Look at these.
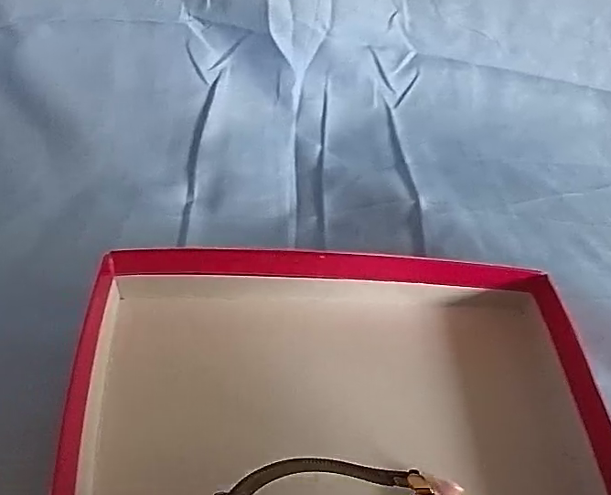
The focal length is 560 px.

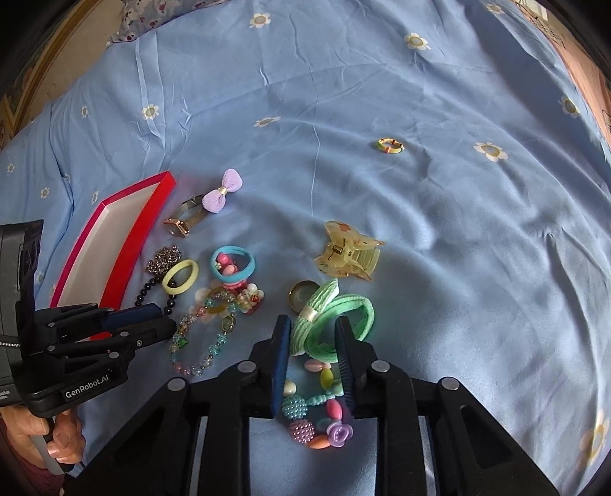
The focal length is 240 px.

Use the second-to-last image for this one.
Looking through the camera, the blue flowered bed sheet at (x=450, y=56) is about 39.8 centimeters away.
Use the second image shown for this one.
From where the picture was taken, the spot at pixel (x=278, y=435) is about 9.8 centimeters away.
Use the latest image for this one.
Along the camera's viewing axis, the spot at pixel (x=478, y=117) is 24.8 centimeters out.
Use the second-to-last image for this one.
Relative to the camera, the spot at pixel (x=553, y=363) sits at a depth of 24.2 centimeters.
